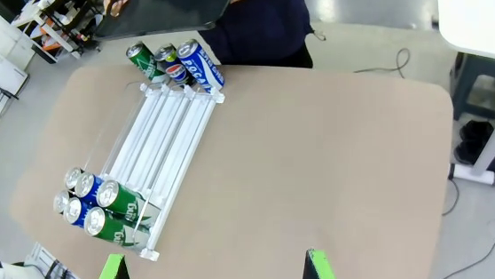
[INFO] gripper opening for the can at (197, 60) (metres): 0.051
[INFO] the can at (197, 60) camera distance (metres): 0.638
